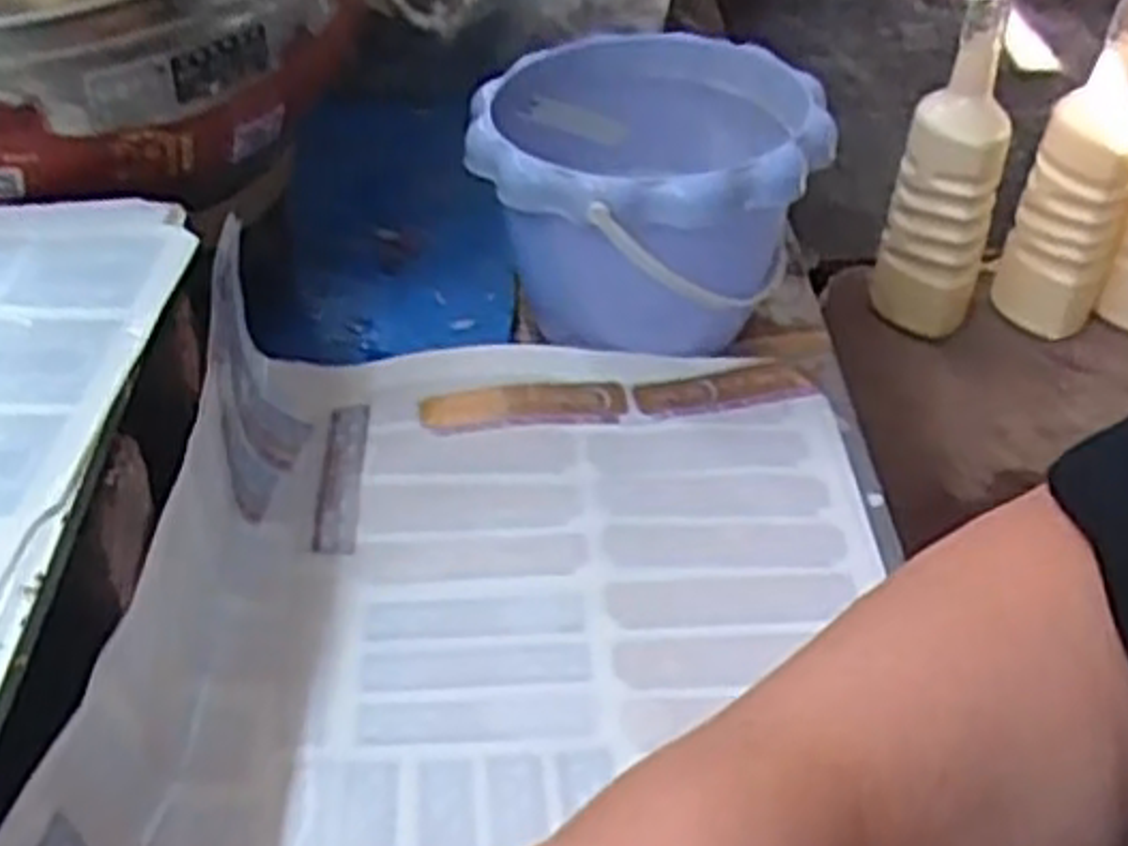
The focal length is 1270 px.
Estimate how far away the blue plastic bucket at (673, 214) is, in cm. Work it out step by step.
Edge pixels: (464, 156), (835, 156)
Actual size ≈ 17.3 cm
Size in the image = 835 - 464 = 371 px
Distance = focal length × actual size / size in the image = 1270 × 17.3 / 371 = 59.2 cm
